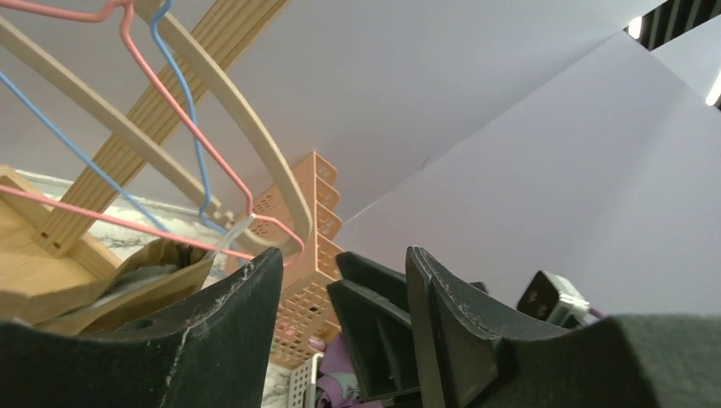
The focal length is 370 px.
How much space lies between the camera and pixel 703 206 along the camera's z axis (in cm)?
65.8

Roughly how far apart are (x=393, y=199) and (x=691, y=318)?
3.418 feet

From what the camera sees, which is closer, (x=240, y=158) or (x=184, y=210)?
(x=240, y=158)

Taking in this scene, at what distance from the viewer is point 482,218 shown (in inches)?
35.70

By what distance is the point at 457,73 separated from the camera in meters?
0.76

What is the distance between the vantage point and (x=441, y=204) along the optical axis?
3.229 ft

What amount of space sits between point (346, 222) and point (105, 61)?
30.13 inches

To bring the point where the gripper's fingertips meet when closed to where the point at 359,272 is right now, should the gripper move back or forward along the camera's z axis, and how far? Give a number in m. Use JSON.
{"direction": "forward", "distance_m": 0.121}

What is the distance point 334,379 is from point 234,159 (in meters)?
0.47

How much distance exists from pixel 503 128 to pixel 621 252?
0.39 metres

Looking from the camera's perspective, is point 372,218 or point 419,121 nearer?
point 419,121

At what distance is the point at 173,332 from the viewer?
6.5 cm

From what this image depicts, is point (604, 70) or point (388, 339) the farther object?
point (604, 70)

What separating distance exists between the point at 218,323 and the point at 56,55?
56.3cm

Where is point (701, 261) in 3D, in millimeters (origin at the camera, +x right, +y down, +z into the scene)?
(598, 94, 643)

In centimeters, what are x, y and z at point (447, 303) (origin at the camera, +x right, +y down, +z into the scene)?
(2.0, 2.3, 8.7)

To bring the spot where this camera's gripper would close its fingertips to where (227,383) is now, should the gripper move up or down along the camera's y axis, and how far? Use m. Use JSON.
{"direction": "down", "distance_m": 0.022}

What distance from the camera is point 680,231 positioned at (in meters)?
0.67

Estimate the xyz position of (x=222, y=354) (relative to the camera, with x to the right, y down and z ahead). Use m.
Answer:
(-0.032, 0.033, 0.082)

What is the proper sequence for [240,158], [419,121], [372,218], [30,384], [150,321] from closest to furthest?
[30,384] → [150,321] → [240,158] → [419,121] → [372,218]

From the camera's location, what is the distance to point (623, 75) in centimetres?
78.6

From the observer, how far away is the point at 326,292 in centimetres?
60.9

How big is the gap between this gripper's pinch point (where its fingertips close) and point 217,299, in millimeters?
66

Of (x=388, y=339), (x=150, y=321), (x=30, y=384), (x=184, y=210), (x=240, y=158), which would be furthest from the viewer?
(x=184, y=210)

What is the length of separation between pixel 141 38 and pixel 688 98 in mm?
952

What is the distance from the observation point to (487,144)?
93.9 cm

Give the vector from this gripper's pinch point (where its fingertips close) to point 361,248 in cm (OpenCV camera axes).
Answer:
(0.0, 10.1, 95.2)
